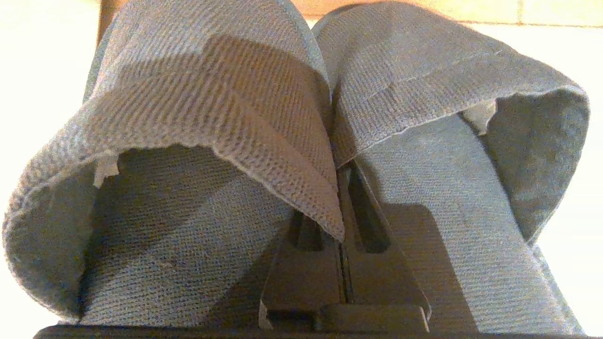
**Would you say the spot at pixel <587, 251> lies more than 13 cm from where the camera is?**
Yep

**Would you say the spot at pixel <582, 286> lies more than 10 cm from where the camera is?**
Yep

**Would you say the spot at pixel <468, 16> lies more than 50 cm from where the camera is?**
Nope

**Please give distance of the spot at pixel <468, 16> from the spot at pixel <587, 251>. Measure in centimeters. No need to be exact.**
I get 19 cm.

